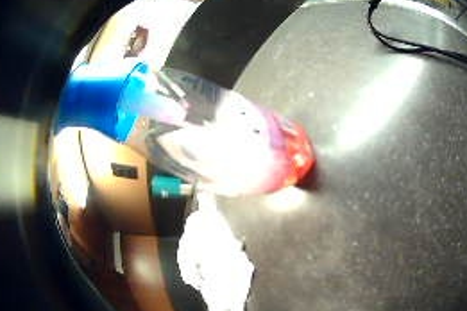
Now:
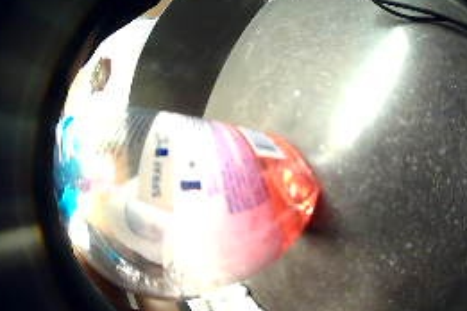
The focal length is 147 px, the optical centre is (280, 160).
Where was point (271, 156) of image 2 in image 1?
[289, 128]
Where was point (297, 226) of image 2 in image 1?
[297, 174]
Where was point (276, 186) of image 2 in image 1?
[289, 145]
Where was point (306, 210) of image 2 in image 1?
[304, 167]
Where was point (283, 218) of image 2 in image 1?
[290, 164]
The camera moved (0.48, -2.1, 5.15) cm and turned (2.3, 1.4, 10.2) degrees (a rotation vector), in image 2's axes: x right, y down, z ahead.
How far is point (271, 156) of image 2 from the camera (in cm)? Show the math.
Same point in image 1: (289, 128)
Lens distortion: small
Corrected for the turn = (289, 128) rotated by (-2.3, -1.4, -10.2) degrees = (280, 133)
Shift in y = 133 − 156 = -23 px
Pixels from centre = 133 − 160 = -27 px
Depth = (focal length × move down − pixels from centre × move ahead) ÷ shift = (147 × (-2.1) − (-27) × 5.15) ÷ (-23) = (-308.7 − (-139.05)) ÷ (-23) = -169.65 ÷ (-23) = 7.4 cm
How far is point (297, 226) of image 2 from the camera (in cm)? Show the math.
Same point in image 1: (297, 174)
Lens distortion: small
Corrected for the turn = (297, 174) rotated by (-2.3, -1.4, -10.2) degrees = (296, 177)
Shift in y = 177 − 226 = -49 px
Pixels from centre = 177 − 160 = 17 px
Depth = (focal length × move down − pixels from centre × move ahead) ÷ shift = (147 × (-2.1) − 17 × 5.15) ÷ (-49) = (-308.7 − 87.55) ÷ (-49) = -396.25 ÷ (-49) = 8.1 cm
